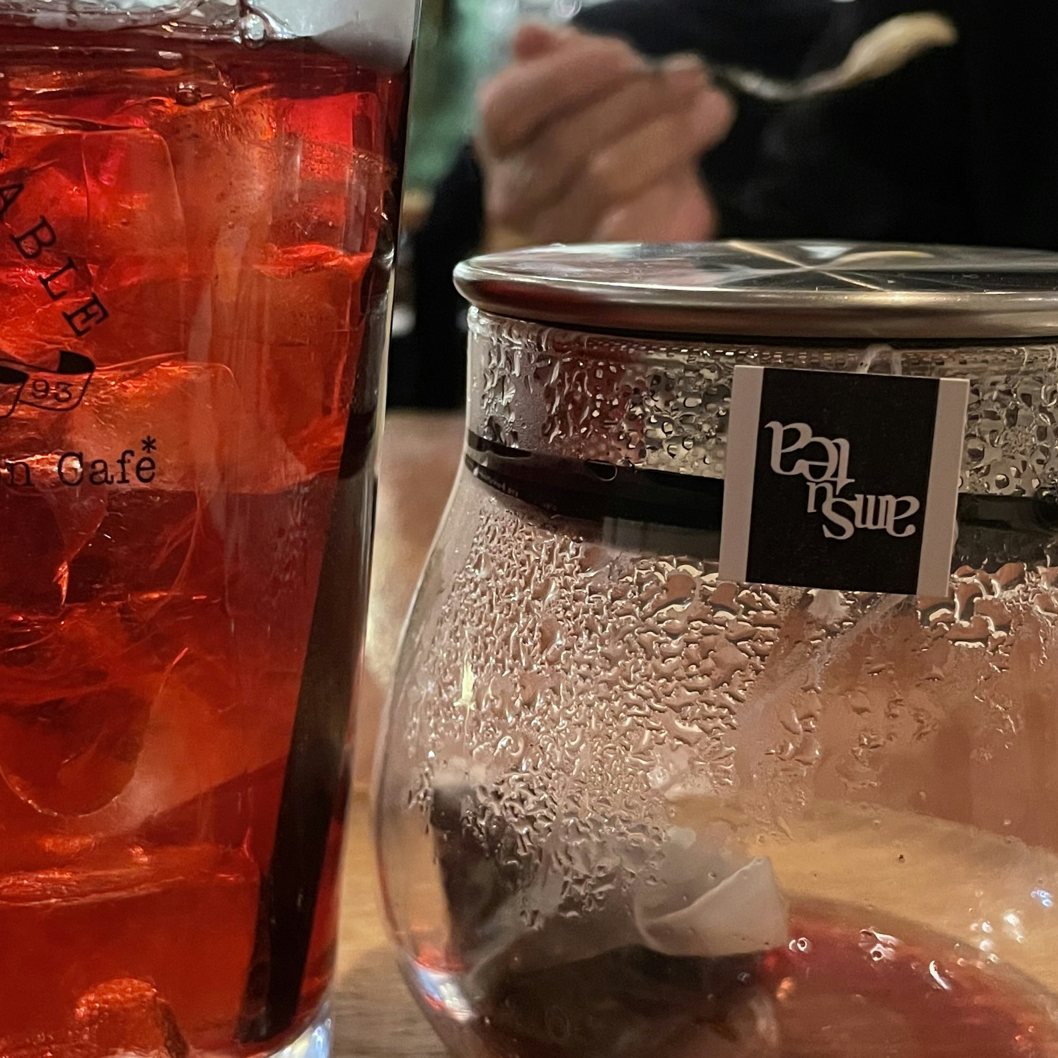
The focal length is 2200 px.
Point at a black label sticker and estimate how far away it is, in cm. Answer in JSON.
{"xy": [844, 480], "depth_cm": 21.3}
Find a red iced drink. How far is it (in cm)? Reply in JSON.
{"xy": [29, 526], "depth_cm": 22.0}
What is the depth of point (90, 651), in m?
0.23
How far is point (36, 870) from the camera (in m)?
0.23
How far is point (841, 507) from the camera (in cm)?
21.4
